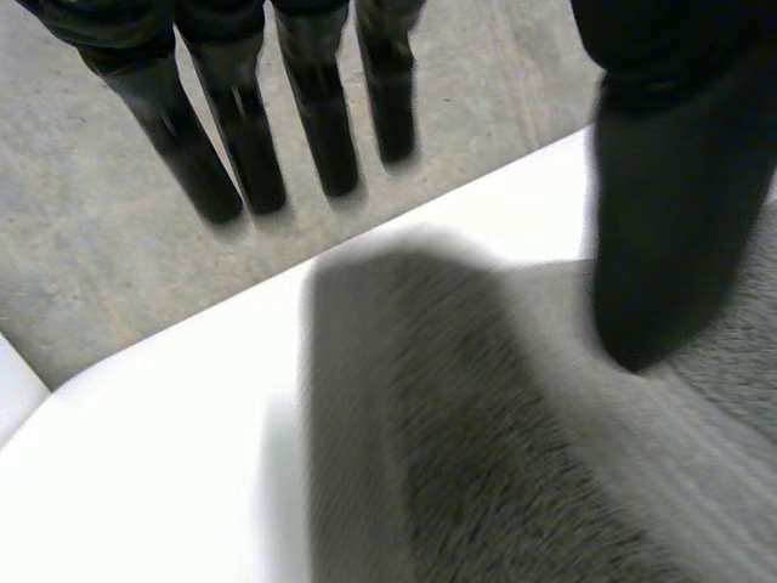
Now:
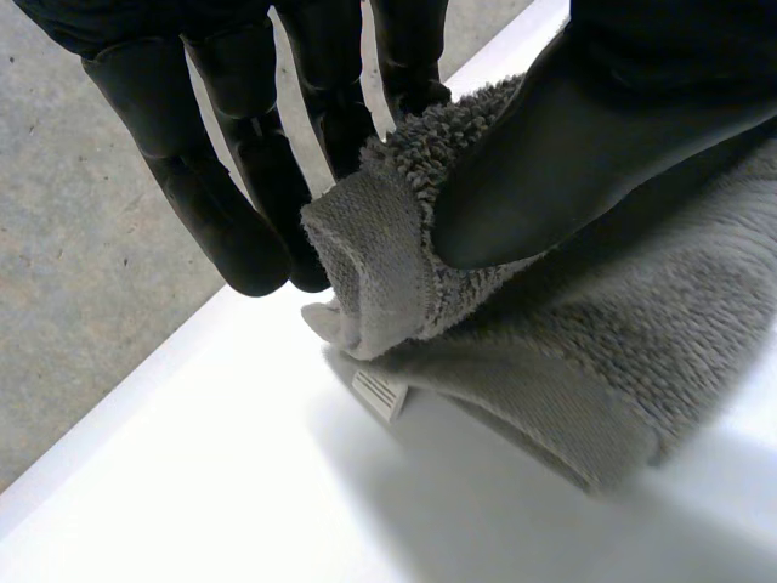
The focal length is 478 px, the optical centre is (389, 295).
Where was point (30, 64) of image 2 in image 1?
out of view
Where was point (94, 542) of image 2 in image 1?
[243, 468]
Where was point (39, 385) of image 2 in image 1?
[195, 248]
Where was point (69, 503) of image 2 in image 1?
[207, 394]
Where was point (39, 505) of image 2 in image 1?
[167, 380]
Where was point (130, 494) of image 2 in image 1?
[302, 422]
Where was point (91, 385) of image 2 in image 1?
[245, 268]
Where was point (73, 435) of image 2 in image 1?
[212, 315]
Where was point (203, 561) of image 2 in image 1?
out of view
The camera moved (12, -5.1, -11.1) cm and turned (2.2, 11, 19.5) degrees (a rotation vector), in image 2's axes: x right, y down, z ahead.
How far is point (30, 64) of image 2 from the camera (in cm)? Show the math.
Match in image 1: out of view, so can't triangulate
Depth by eye ≈ 49.1 cm
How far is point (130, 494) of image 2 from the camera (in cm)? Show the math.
Match in image 1: (302, 422)
Lens distortion: small
Without the rotation = (302, 422) rotated by (-2.2, -11, -19.5) degrees = (257, 487)
Parallax in x = 257 - 130 = 127 px
Pixels from centre = 257 - 389 = -132 px
Depth = (focal length * move right - pixels from centre * move ahead) / parallax = (478 * 12 - (-132) * (-11.1)) / 127 = (5736 - 1465.2) / 127 = 4270.8 / 127 = 33.6 cm
